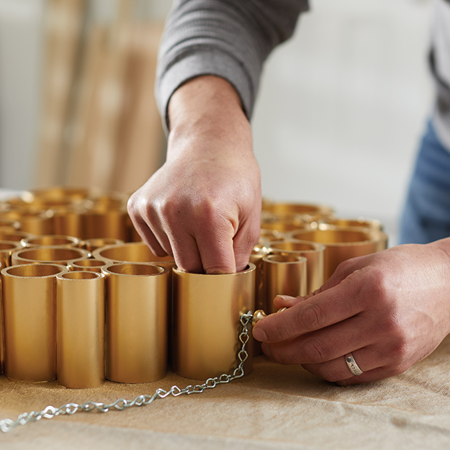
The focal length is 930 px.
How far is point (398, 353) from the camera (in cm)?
63.9
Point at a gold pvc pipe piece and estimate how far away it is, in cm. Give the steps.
Location: (137, 322)
Edge pixels: (135, 382), (137, 263)
Apparent size = √((137 - 135)² + (382 - 263)²) = 119 px
True size ≈ 8.5 cm
Distance from the camera = focal length × true size / apparent size = 930 × 8.5 / 119 = 66.4 cm
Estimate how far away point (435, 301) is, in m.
0.649
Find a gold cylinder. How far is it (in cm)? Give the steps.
Location: (29, 320)
Edge pixels: (29, 264), (29, 381)
Apparent size = 381 - 264 = 117 px
True size ≈ 8.2 cm
Distance from the camera = focal length × true size / apparent size = 930 × 8.2 / 117 = 65.2 cm
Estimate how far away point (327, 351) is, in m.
0.642
